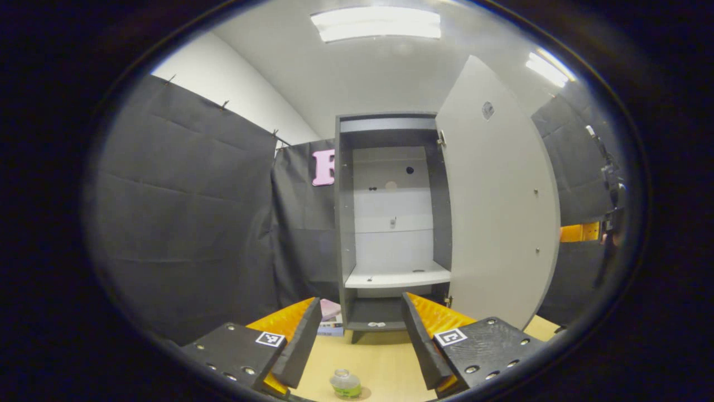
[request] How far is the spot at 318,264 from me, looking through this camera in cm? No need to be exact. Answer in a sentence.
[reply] The spot at 318,264 lies at roughly 112 centimetres from the camera.
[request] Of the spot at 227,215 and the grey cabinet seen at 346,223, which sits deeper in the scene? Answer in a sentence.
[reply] Between the spot at 227,215 and the grey cabinet seen at 346,223, the one lying at greater depth is the spot at 227,215.
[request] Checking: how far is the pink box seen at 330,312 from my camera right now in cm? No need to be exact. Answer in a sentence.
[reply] The scene depth at the pink box seen at 330,312 is 76 centimetres.
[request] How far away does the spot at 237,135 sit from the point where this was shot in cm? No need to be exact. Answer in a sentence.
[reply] Looking through the camera, the spot at 237,135 is about 102 centimetres away.
